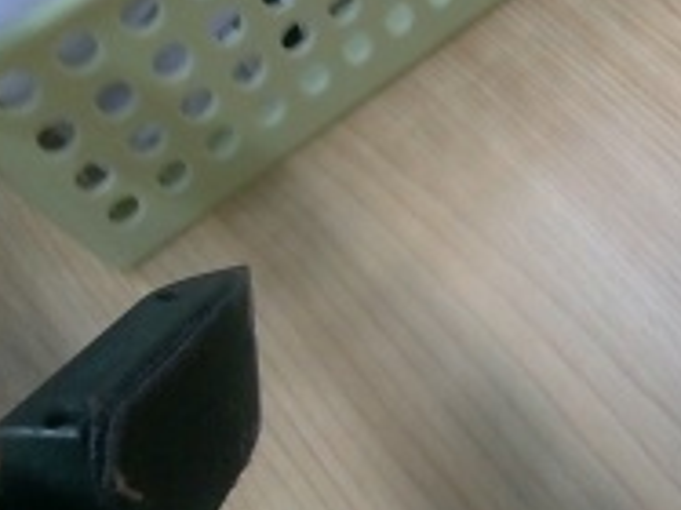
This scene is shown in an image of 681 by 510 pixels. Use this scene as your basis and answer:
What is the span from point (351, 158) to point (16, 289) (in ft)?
0.325

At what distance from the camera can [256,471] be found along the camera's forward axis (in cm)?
19.4

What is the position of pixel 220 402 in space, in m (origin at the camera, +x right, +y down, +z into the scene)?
(-0.012, 0.015, 0.085)

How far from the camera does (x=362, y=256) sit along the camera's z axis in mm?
216

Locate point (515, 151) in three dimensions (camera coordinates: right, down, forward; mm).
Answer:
(50, -29, 220)

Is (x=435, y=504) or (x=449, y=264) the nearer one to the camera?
(x=435, y=504)

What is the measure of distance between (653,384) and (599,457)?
2.2 cm

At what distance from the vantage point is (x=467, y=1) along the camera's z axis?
23.4cm

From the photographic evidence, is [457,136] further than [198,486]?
Yes

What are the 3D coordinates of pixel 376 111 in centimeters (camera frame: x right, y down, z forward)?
(1.2, -4.3, 23.9)

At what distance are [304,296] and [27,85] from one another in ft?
0.265

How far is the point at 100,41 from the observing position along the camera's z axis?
6.85 inches

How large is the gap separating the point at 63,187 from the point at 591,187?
0.426ft

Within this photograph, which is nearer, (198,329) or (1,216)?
(198,329)

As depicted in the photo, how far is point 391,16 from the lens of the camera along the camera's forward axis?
0.730 ft

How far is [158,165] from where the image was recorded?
206 millimetres

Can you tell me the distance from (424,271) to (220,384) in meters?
0.128

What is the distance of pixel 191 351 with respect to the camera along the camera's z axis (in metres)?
0.080

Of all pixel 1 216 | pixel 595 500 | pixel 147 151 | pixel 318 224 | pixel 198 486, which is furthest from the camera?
pixel 1 216

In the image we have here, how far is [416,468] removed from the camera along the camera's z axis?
18.4 centimetres

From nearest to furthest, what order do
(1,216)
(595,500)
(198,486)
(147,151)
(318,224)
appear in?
(198,486), (595,500), (147,151), (318,224), (1,216)

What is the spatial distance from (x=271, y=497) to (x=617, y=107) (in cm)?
14.0

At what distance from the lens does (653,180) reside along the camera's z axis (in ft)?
0.667
